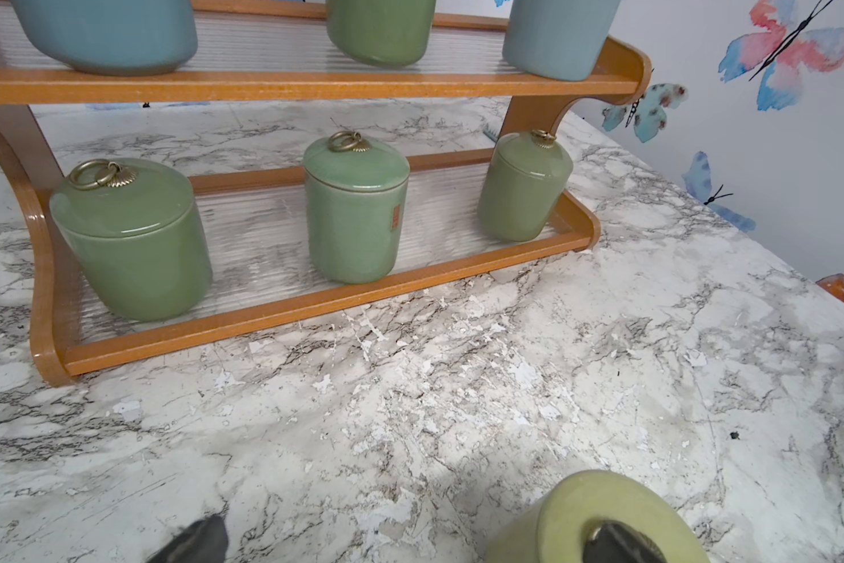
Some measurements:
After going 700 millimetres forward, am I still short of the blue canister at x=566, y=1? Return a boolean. false
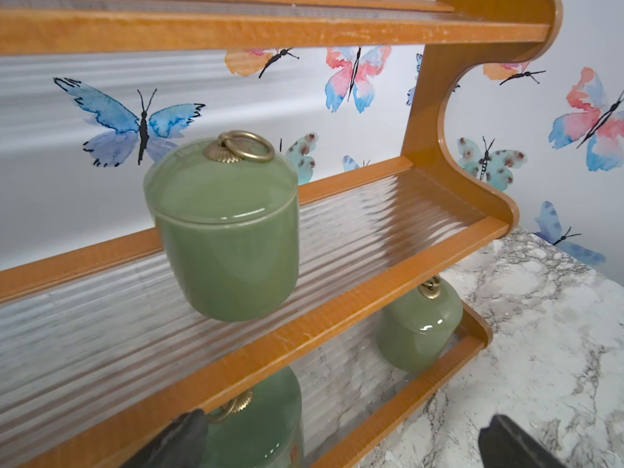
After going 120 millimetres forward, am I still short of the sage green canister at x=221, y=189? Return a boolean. false
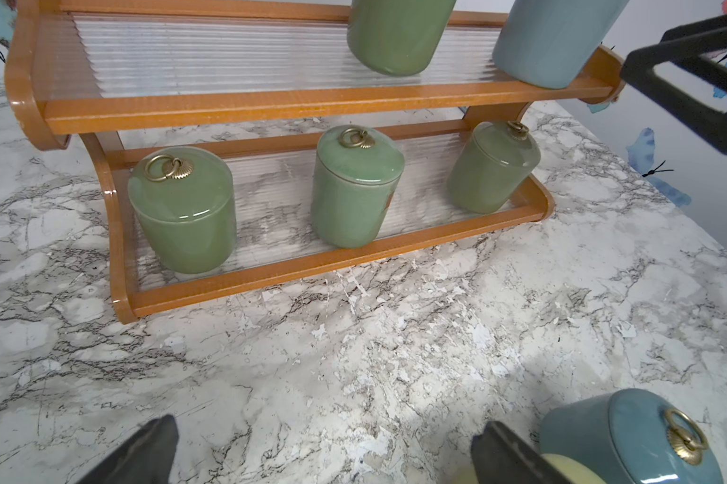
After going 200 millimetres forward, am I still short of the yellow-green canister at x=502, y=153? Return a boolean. true
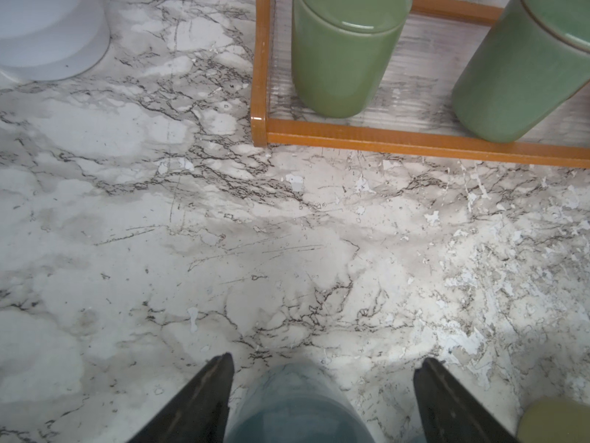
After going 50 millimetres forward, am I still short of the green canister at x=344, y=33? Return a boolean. true
